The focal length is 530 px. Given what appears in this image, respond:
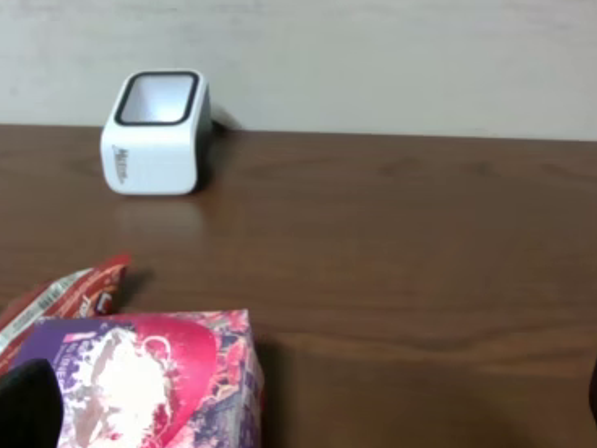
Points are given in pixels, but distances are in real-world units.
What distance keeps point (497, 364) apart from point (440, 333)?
0.039 meters

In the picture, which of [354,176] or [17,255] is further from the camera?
[354,176]

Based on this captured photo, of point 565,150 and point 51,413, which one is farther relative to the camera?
point 565,150

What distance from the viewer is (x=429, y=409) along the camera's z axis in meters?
0.289

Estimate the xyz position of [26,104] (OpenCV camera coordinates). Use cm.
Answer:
(-33.7, -14.8, 65.6)

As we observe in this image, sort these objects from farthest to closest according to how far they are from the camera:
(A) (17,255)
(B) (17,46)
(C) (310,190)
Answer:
(B) (17,46) → (C) (310,190) → (A) (17,255)

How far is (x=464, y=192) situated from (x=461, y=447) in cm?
26.6

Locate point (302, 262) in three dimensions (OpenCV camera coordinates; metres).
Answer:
(0.003, 0.029, 0.406)

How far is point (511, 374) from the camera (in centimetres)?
30.6

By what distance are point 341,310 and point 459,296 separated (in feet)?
0.274

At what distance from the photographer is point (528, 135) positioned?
576 millimetres

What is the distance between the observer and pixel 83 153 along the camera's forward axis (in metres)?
0.586

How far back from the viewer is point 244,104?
610 millimetres

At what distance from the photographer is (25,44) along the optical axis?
2.010 feet

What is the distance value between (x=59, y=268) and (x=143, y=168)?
0.386 ft

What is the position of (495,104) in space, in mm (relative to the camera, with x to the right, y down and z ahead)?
(216, -130, 564)

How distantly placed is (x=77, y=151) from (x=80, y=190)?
98mm

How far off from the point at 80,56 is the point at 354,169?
350 mm

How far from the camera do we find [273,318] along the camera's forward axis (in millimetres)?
354

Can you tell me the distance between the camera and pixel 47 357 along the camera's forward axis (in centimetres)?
25.7

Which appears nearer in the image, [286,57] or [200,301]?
[200,301]

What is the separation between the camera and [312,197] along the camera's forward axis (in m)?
0.487

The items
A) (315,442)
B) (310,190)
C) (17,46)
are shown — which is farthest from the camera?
(17,46)
